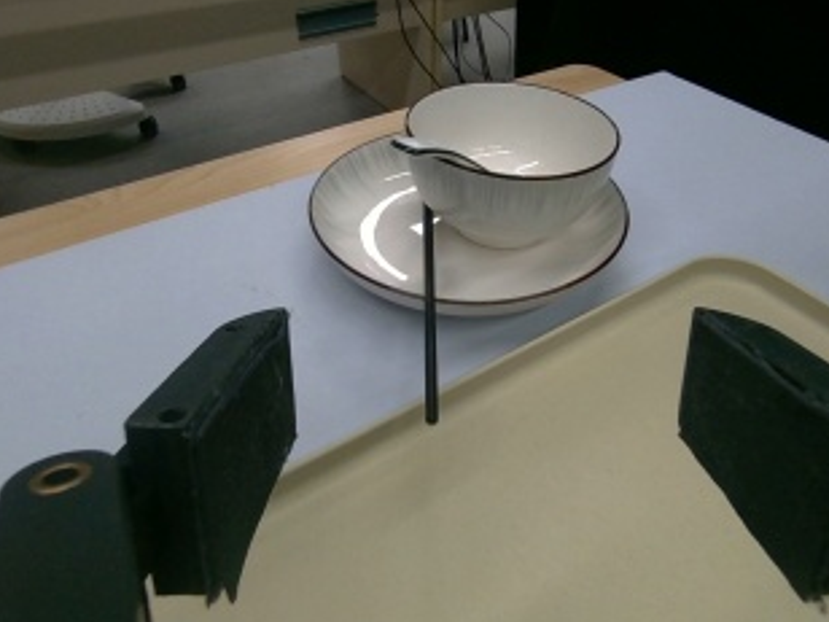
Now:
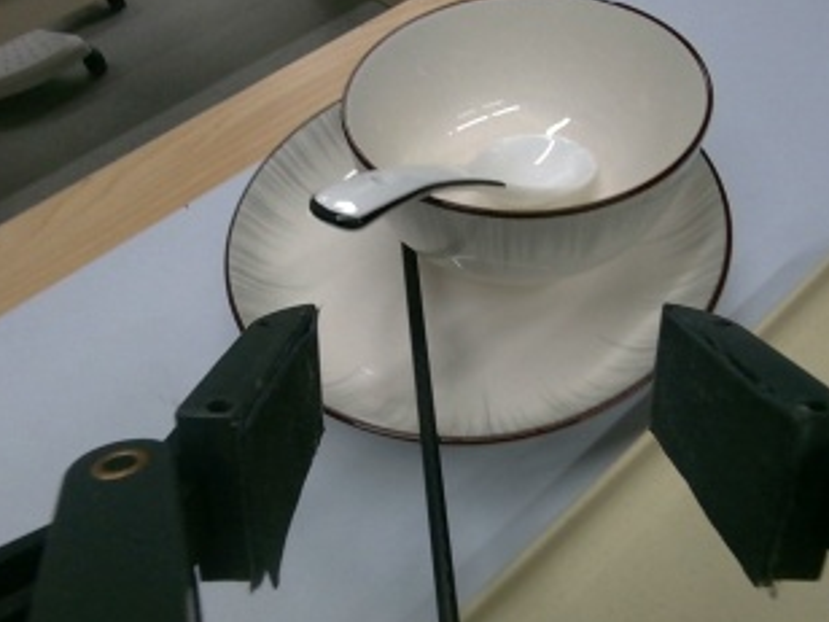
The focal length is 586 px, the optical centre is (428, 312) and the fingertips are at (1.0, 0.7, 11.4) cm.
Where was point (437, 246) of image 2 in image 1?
[449, 205]
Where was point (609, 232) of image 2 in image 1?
[551, 201]
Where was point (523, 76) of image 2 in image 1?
[514, 132]
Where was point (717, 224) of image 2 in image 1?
[620, 226]
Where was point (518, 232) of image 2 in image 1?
[498, 188]
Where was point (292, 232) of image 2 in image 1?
[349, 205]
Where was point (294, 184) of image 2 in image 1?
[355, 176]
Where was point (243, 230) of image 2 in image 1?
[322, 194]
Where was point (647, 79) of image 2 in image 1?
[586, 135]
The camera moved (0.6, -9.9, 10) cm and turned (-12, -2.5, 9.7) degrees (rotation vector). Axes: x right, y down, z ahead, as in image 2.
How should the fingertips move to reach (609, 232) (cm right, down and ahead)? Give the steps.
In image 1: (551, 201)
Lens distortion: small
Without the rotation = (551, 201) rotated by (12, 2.5, -9.7) degrees = (554, 42)
Parallax in y = 42 − 232 = -190 px
Pixels from centre = 42 − 312 = -270 px
Depth = (focal length × move down − pixels from centre × move ahead) / parallax = (586 × (-9.9) − (-270) × 10) / (-190) = (-5801.4 − (-2700)) / (-190) = -3101.4 / (-190) = 16.3 cm
Right of the camera = (x − centre x) × depth / focal length = (609 − 428) × 16.3 / 586 = 5.0 cm
Down from the camera = (y − centre y) × depth / focal length = (232 − 312) × 16.3 / 586 = -2.2 cm
Offset = (right, down, depth) − fingertips = (5.0, -2.2, 16.3) − (1.0, 0.7, 11.4) = (4.0, -2.9, 4.9) cm
Is that point where the fingertips would close? no
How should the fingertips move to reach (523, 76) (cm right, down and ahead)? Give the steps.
In image 1: (514, 132)
Lens distortion: small
Without the rotation = (514, 132) rotated by (12, 2.5, -9.7) degrees = (504, -31)
Parallax in y = -31 − 76 = -107 px
Pixels from centre = -31 − 312 = -343 px
Depth = (focal length × move down − pixels from centre × move ahead) / parallax = (586 × (-9.9) − (-343) × 10) / (-107) = (-5801.4 − (-3430)) / (-107) = -2371.4 / (-107) = 22.2 cm
Right of the camera = (x − centre x) × depth / focal length = (523 − 428) × 22.2 / 586 = 3.6 cm
Down from the camera = (y − centre y) × depth / focal length = (76 − 312) × 22.2 / 586 = -8.9 cm
Offset = (right, down, depth) − fingertips = (3.6, -8.9, 22.2) − (1.0, 0.7, 11.4) = (2.6, -9.6, 10.8) cm
Is that point where the fingertips would close? no
